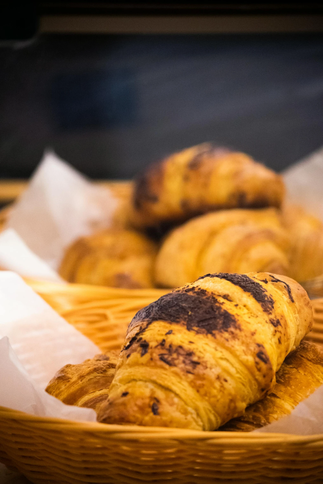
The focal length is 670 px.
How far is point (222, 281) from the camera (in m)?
0.380
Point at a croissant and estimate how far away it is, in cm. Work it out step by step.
Position in the image: (207, 351)
Endpoints: (98, 419), (304, 290)
Apparent size = sqrt((304 - 98)^2 + (419 - 290)^2) = 243 px
True size ≈ 13.0 cm
Depth = focal length * true size / apparent size = 670 * 13.0 / 243 = 35.8 cm
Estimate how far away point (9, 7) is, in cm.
45.4
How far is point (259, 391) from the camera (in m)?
0.361
